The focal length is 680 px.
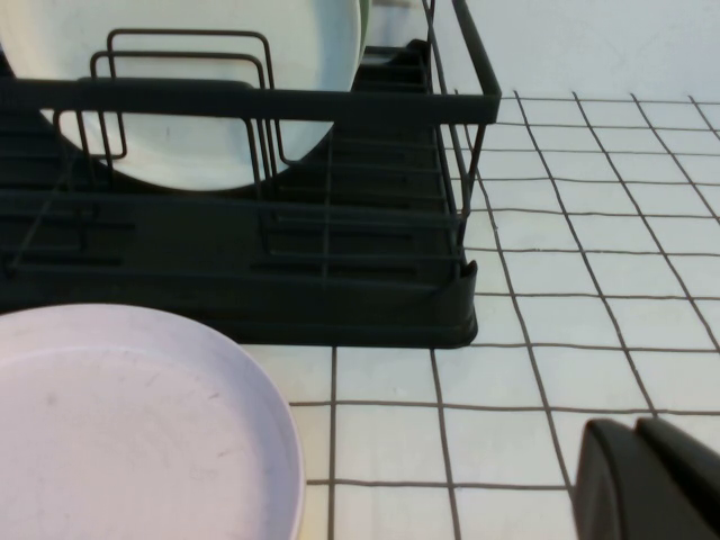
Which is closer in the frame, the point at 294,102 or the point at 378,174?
the point at 294,102

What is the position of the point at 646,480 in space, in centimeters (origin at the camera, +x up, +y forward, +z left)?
(-2.7, 9.1, -3.9)

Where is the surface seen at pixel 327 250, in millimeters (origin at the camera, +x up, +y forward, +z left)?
(15, 382, 13)

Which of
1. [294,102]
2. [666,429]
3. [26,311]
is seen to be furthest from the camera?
[26,311]

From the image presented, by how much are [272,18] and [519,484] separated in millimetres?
285

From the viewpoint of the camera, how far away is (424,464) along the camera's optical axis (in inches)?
12.15

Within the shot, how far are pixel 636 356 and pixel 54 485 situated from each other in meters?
0.290

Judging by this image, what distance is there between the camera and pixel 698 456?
0.097 metres

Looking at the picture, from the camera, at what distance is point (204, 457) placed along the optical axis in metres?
0.290

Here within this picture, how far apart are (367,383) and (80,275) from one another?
154 mm

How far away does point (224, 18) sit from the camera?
1.292ft

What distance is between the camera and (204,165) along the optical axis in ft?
1.401

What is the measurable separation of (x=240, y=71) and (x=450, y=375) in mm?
217

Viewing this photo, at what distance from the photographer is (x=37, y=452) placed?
29.2cm

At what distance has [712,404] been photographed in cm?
34.5

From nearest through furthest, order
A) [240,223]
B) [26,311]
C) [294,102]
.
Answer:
[294,102]
[26,311]
[240,223]

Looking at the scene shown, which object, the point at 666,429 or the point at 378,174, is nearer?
the point at 666,429

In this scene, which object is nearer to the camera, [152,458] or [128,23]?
[152,458]

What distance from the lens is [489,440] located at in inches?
12.60

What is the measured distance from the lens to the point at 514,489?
302 mm

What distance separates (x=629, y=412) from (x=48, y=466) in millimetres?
269

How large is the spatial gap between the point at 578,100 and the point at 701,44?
0.101 meters

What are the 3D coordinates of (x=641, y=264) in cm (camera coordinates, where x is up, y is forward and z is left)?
(0.8, 42.1, -17.9)
